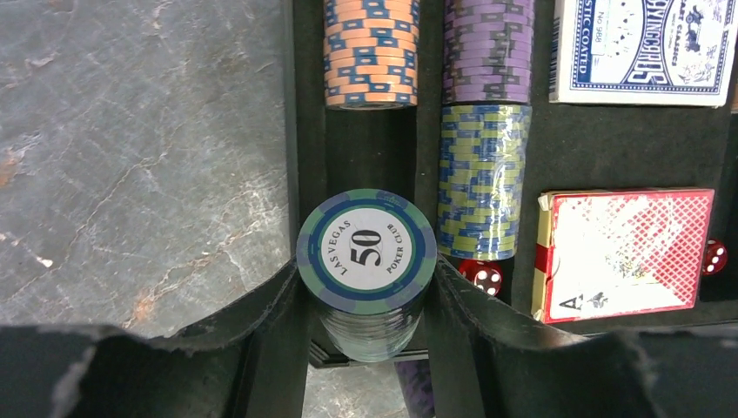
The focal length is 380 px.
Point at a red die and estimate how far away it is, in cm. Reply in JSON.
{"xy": [715, 256], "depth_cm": 21.3}
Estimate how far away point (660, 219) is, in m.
0.186
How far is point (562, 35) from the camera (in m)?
0.163
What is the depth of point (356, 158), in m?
0.187
